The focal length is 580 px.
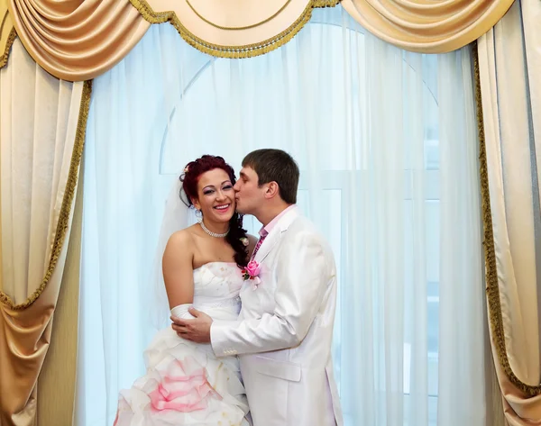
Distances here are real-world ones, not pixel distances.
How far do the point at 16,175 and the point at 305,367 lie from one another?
214 cm

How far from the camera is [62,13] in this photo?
3254 millimetres

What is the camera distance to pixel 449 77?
295 cm

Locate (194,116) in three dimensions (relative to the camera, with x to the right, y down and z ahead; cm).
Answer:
(-43, -55, 327)

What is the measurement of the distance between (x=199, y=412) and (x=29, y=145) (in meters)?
2.03

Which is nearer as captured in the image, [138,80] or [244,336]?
[244,336]

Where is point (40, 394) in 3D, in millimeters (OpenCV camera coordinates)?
(-1368, 1081, 3430)

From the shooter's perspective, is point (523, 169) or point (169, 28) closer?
point (523, 169)

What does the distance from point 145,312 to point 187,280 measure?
736mm

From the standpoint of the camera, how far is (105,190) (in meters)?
3.40

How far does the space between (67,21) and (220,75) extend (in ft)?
2.94

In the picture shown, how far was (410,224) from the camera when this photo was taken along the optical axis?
303cm

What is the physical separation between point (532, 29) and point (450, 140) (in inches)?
24.6

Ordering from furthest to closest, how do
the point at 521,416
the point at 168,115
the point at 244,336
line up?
the point at 168,115
the point at 521,416
the point at 244,336

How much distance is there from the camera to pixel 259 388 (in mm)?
2281

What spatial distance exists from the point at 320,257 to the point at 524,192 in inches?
45.4

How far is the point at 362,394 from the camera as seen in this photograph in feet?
9.91

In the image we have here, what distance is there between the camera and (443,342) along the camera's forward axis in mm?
2895

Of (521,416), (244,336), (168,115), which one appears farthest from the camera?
(168,115)

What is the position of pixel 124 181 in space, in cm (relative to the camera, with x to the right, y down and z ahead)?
(-86, -19, 340)

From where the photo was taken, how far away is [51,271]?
3.29 meters

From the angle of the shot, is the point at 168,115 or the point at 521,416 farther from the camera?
the point at 168,115

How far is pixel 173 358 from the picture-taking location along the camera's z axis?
235 cm
